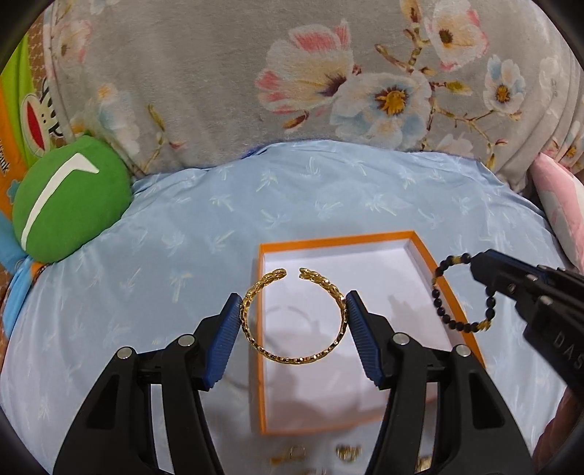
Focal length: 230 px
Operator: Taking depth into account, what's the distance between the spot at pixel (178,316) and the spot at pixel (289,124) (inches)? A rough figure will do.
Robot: They're about 15 inches apart.
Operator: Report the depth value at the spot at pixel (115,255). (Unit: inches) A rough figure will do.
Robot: Close to 12 inches.
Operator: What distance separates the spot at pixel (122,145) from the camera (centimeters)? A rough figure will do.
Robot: The camera is 38 centimeters from the spot at pixel (122,145).
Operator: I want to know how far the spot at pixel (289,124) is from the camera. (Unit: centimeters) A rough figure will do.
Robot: Close to 41 centimeters.
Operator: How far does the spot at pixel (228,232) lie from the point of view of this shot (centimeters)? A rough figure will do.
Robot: Estimated at 33 centimeters.
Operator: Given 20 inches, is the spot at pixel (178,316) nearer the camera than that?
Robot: yes
